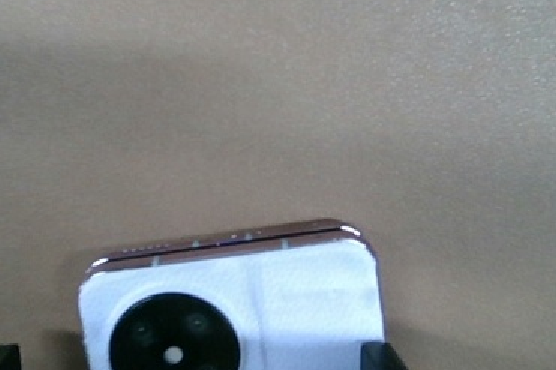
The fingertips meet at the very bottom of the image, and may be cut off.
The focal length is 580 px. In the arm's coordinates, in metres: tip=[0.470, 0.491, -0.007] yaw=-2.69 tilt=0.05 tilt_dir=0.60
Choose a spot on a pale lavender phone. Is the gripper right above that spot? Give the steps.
Pale lavender phone: at (243, 304)
Spot straight below the gripper: (193, 352)
Gap right in the picture ~ 0.015 m
Gap up in the picture ~ 0.023 m
Picture right, in the arm's axes = (cos(yaw), sin(yaw)) = (cos(-2.69), sin(-2.69)) = (-0.900, -0.436)
Picture up, in the arm's axes = (-sin(yaw), cos(yaw)) = (0.436, -0.900)
Move = gap right * picture right + gap up * picture up = 0.015 * (-0.900, -0.436) + 0.023 * (0.436, -0.900) = (-0.003, -0.027) m
New position = tip + move = (0.470, 0.491) + (-0.003, -0.027) = (0.467, 0.464) m
Length of the move = sqrt((-0.003)**2 + (-0.027)**2) = 0.027 m
Lined up (within 0.02 m)? 0.027 >= 0.02, so no
